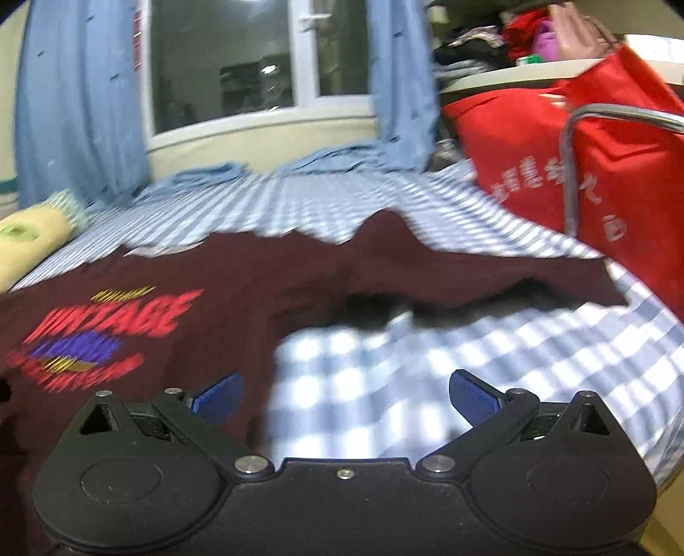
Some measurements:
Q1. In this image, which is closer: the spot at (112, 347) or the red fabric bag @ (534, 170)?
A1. It looks like the spot at (112, 347) is nearer.

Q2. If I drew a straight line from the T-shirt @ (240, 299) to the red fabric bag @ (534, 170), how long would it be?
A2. It comes to 47.9 centimetres.

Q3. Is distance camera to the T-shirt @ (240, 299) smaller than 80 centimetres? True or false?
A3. true

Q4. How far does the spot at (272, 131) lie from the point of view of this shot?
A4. 136.1 centimetres or so.

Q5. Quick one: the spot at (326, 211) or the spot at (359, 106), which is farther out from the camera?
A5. The spot at (359, 106) is deeper.

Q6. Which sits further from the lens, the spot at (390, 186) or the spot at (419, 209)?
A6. The spot at (390, 186), by depth.

